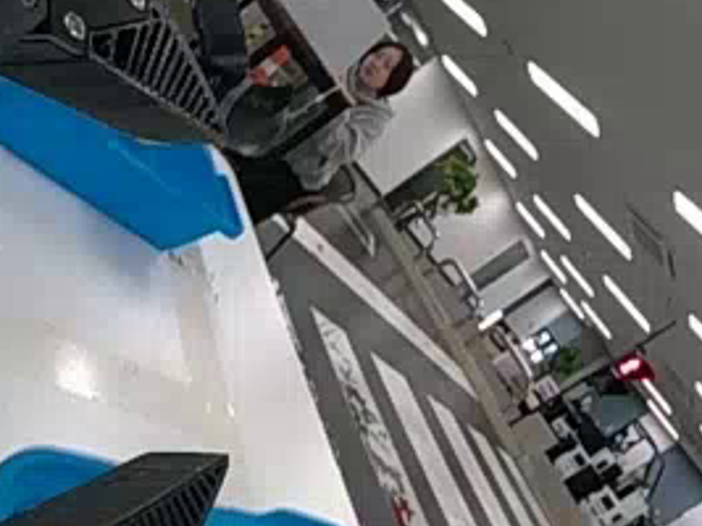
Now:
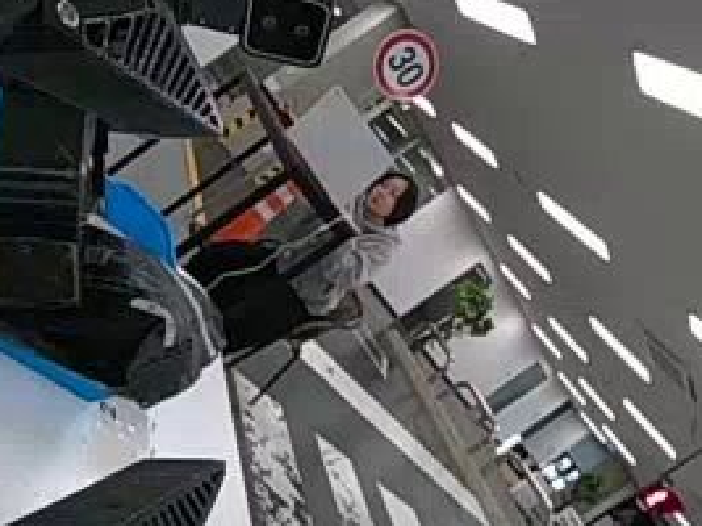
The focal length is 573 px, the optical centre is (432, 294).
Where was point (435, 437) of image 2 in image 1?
[422, 313]
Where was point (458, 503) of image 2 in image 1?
[445, 372]
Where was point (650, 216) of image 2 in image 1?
[644, 90]
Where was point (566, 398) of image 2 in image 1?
[547, 276]
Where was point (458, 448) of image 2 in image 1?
[444, 323]
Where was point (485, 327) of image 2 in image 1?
[470, 206]
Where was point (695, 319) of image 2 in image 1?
[680, 196]
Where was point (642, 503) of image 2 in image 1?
[616, 371]
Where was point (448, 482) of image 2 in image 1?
[435, 354]
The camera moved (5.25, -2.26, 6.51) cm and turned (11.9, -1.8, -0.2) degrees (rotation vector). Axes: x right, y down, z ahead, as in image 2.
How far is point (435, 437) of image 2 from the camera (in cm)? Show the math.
Match in image 1: (422, 313)
Lens distortion: small
With the camera's turn undone = (422, 313) rotated by (-11.9, 1.8, 0.2) degrees = (440, 435)
Parallax in x = 440 − 435 = 5 px, too small to triangulate
Estimated depth ≈ 720.2 cm
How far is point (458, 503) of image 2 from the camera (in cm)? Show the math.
Match in image 1: (445, 372)
Lens distortion: small
With the camera's turn undone = (445, 372) rotated by (-11.9, 1.8, 0.2) degrees = (464, 499)
Parallax in x = 464 − 458 = 6 px, too small to triangulate
Estimated depth ≈ 594.9 cm
